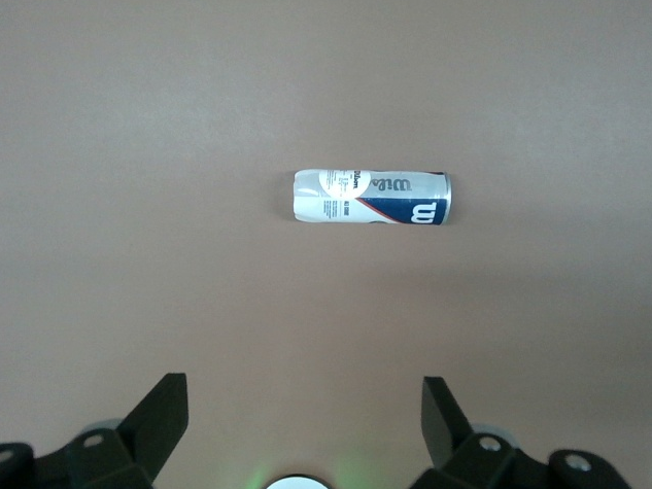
> I need the actual distance from point 458,92 to point 438,138, not the on-screen one. Round it. Answer in a sentence.
The distance separating point 458,92 and point 438,138 is roughly 7 cm.
> I need the actual distance from point 514,88 to point 535,186, not the on-screen one. Round it. Answer in a sentence.
The distance separating point 514,88 and point 535,186 is roughly 15 cm.
> I need the actual distance from point 107,205 to point 612,179, not the on-screen one. Round it. Answer in a sentence.
The distance separating point 107,205 and point 612,179 is roughly 77 cm.
> is point 458,92 closer than 31 cm to the camera
Write 1 for yes and 0 for no.
0
> Need depth of point 535,186 from the camera. Round it. Answer in a sentence.
The picture puts point 535,186 at a depth of 60 cm.
> Check whether the distance from the camera to point 213,53 is below 100 cm. Write 1 for yes and 0 for no.
1
> Could you estimate how far point 612,179 is from the camera? Round it. Answer in a sentence.
From the viewpoint of this photo, point 612,179 is 59 cm away.
> I'd like the distance from the camera to point 438,138. Round it. Answer in a sentence.
Point 438,138 has a depth from the camera of 59 cm.
